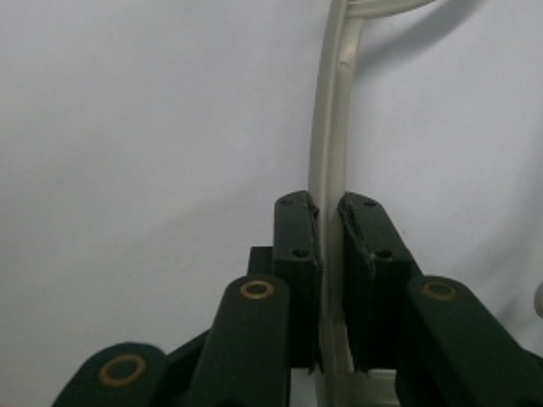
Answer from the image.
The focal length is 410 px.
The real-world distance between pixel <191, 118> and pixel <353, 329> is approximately eight centimetres.
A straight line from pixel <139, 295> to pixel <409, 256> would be eight centimetres long.
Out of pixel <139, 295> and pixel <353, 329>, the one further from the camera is pixel <139, 295>.
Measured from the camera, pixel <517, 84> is thirteen centimetres away.
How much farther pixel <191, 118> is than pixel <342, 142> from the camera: three centimetres.
